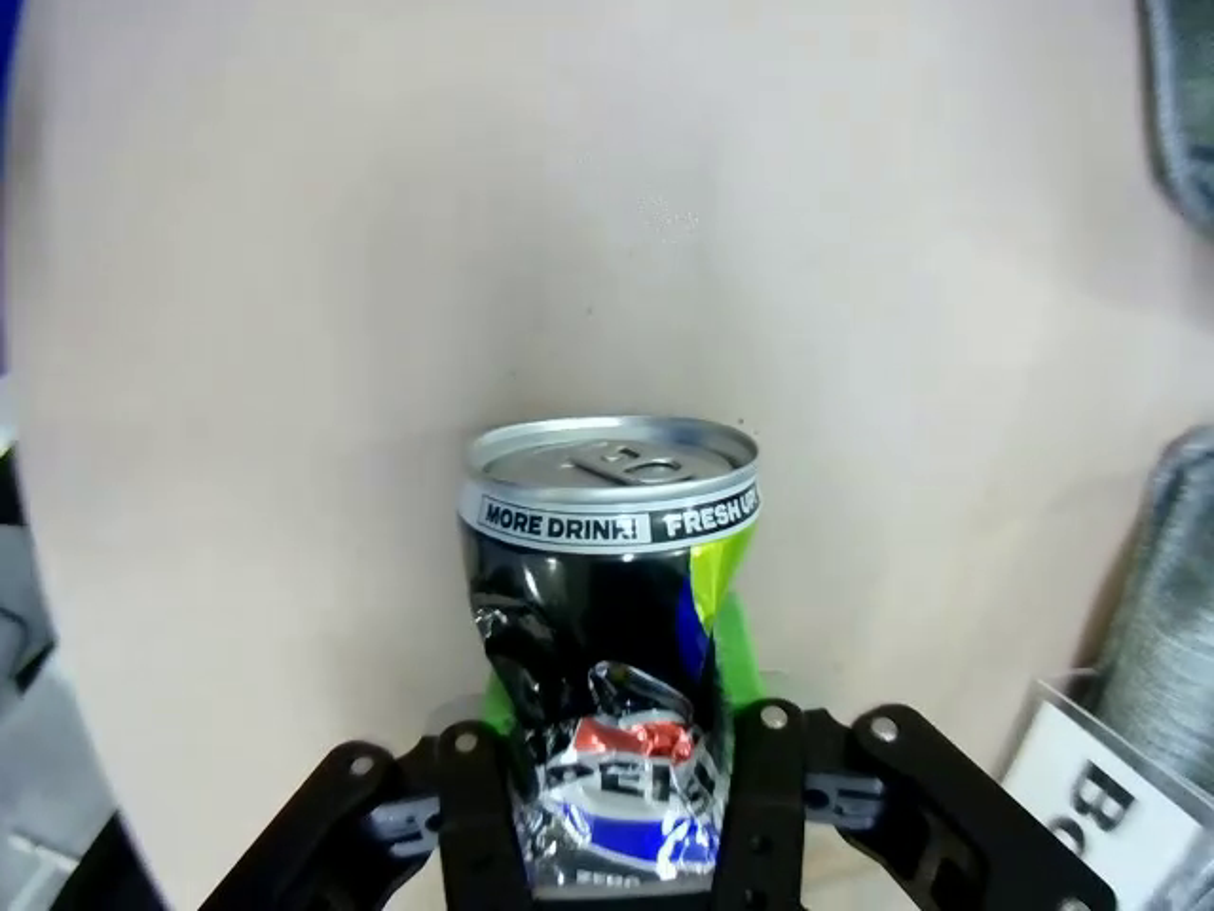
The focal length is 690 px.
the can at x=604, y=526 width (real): 4.5 centimeters
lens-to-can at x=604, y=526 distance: 10.3 centimeters
